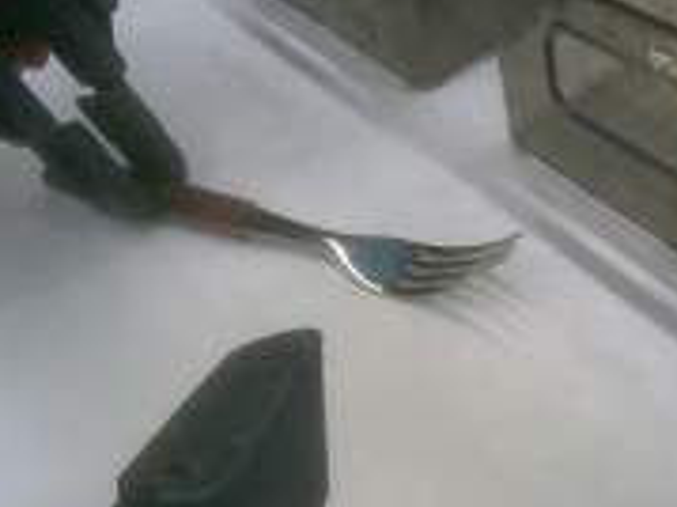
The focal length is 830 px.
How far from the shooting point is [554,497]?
0.197m

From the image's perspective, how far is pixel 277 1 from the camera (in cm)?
42.4

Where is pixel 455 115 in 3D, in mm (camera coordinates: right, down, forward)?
(46, -53, 323)

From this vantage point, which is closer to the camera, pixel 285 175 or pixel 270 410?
pixel 270 410

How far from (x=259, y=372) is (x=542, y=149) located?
21.2 centimetres

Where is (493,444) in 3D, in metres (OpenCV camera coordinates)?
(0.041, 0.051, 0.214)

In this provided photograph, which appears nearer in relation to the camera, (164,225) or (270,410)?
(270,410)

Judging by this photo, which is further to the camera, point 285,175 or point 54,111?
point 54,111

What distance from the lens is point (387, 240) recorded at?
27.7cm

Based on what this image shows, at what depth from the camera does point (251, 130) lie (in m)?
0.350

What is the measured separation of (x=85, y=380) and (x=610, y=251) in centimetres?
17.0

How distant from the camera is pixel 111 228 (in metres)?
0.325

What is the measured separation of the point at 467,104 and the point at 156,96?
0.142 meters

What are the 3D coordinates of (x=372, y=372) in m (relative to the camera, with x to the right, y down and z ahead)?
(0.011, 0.035, 0.243)

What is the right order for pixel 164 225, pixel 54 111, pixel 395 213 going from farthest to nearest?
pixel 54 111, pixel 164 225, pixel 395 213

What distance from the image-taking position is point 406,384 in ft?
0.775

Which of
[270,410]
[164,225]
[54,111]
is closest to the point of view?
[270,410]

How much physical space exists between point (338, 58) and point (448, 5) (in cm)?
6.6

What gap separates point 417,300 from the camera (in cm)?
25.8

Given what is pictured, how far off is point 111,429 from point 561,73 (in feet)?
0.563

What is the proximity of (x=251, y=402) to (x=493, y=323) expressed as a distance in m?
0.170

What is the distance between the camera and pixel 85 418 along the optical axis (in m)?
0.261

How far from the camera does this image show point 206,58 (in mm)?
401
